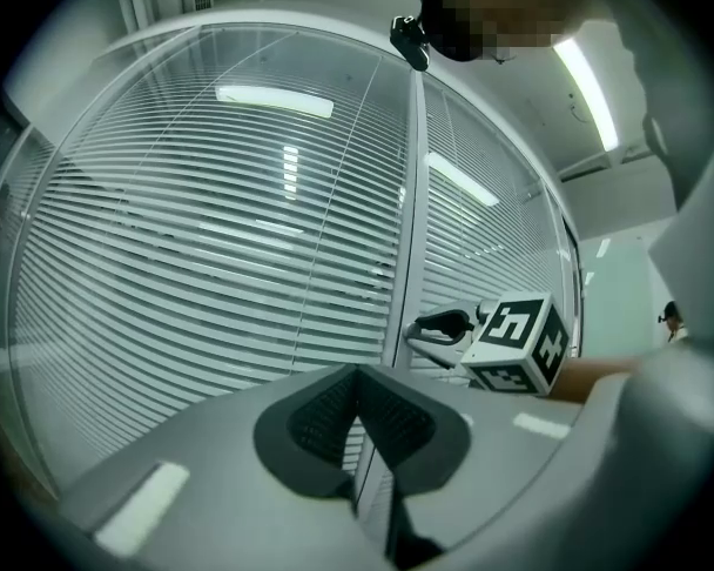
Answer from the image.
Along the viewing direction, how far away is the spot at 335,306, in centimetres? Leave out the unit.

27.9

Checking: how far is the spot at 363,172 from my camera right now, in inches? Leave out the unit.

12.6

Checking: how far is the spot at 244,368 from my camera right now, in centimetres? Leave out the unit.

22.2

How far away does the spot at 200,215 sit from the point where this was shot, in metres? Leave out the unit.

0.214

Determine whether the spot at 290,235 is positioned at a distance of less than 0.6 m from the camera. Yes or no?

yes

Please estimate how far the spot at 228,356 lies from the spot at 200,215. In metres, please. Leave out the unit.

0.220

